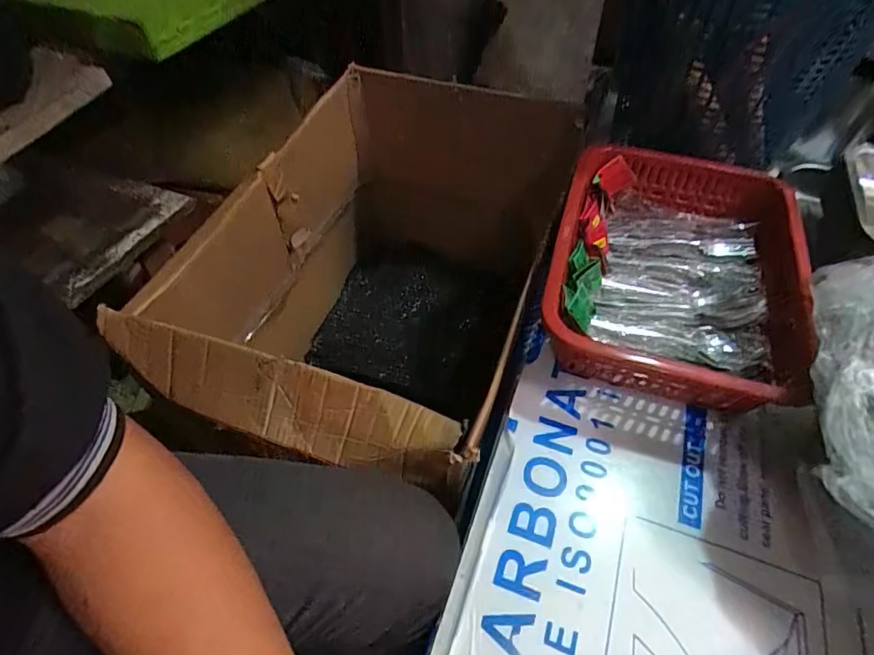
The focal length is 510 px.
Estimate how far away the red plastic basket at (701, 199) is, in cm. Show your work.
Edge pixels: (542, 298), (813, 298)
True size ≈ 29.2 cm
Size in pixels = 813 − 542 = 271 px
Distance = focal length × true size ÷ size in pixels = 510 × 29.2 ÷ 271 = 55.0 cm
